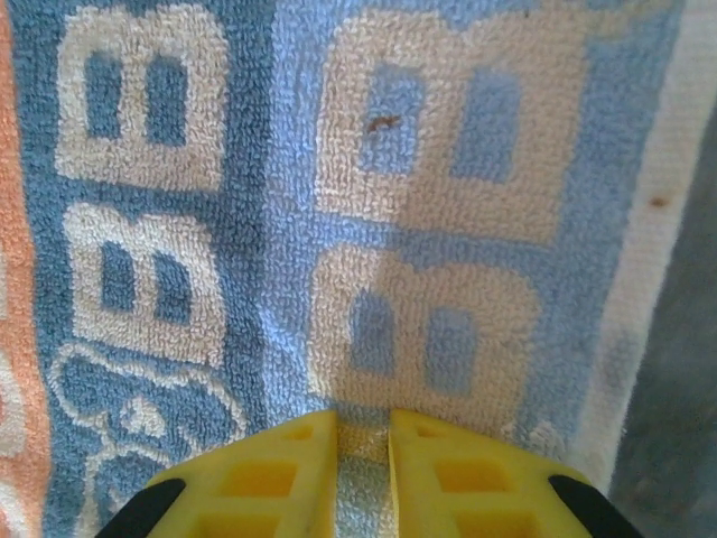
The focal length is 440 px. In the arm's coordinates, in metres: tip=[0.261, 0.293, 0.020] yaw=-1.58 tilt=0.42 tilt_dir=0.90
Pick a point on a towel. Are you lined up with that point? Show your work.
Towel: at (282, 210)
Where the gripper would land: (364, 430)
Error right in the image ~ -0.015 m
Error up in the image ~ 0.047 m
Image right, in the arm's axes = (cos(yaw), sin(yaw)) = (cos(-1.58), sin(-1.58)) = (-0.009, -1.000)
Image up, in the arm's axes = (-sin(yaw), cos(yaw)) = (1.000, -0.009)
Move = error right * image right + error up * image up = -0.015 * (-0.009, -1.000) + 0.047 * (1.000, -0.009) = (0.047, 0.015) m
Target = tip + move = (0.261, 0.293) + (0.047, 0.015) = (0.308, 0.308) m
Length of the move = sqrt(0.047**2 + 0.015**2) = 0.049 m
Lined up (within 0.02 m)? 0.049 >= 0.02, so no
